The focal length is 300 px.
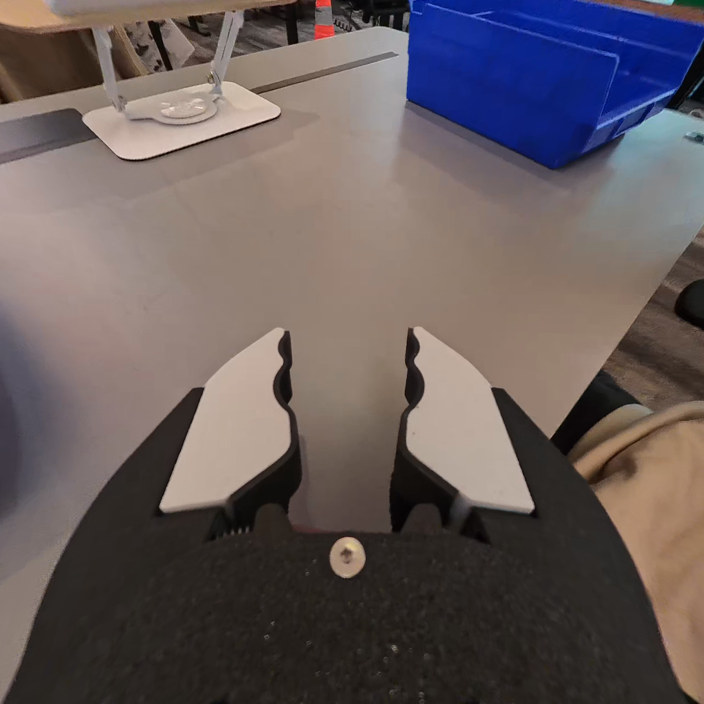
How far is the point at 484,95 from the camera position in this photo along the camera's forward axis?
369 millimetres

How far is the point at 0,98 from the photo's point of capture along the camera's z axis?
39.50 inches

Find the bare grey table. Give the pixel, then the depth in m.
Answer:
(343, 228), 0.289 m

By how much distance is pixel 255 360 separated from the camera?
0.338 feet

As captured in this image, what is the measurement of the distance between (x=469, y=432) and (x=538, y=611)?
0.037 metres

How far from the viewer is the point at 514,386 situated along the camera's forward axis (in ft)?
0.662

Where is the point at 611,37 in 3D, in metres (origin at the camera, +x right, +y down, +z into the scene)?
(0.342, -0.414, 0.389)

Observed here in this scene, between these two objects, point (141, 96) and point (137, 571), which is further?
point (141, 96)

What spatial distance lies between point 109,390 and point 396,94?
57.1 centimetres

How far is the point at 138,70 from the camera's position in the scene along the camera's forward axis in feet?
4.076

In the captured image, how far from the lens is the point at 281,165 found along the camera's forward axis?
1.147ft

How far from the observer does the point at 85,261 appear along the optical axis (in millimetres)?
254

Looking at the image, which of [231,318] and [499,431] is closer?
[499,431]

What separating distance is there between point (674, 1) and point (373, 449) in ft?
6.182

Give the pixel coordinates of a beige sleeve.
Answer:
(655, 514)

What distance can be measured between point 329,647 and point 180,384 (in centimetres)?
19.2

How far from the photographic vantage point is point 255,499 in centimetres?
6.5

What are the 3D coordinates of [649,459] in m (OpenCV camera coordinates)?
(0.262, 0.095, 0.260)

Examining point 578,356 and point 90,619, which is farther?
point 578,356
